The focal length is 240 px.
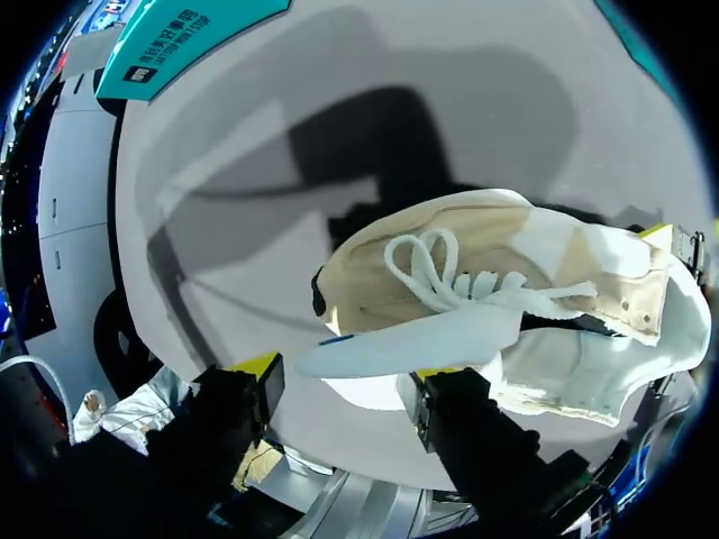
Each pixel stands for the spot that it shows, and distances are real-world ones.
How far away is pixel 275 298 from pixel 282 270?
0.102ft

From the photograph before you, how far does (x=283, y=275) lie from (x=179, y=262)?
7.95 inches

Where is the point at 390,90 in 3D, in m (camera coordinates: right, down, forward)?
(0.029, -0.132, 0.138)

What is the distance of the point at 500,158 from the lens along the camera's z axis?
0.412 feet

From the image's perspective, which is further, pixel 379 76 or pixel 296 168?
pixel 296 168

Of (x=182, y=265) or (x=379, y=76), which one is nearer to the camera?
(x=379, y=76)

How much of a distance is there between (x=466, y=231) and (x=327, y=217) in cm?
10.3

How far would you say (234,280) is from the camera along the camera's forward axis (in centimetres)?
23.8

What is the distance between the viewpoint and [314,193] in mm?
180

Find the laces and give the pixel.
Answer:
[437,263]

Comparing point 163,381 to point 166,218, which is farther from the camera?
point 163,381

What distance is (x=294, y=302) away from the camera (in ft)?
0.700

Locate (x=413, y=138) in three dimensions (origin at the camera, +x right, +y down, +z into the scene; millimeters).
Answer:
(43, -90, 144)

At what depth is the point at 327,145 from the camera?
0.167 meters

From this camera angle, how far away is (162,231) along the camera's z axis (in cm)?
28.6

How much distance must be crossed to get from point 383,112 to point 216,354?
14.25 inches

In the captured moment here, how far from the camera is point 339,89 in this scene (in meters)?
0.150

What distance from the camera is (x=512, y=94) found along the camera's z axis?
10.6 cm
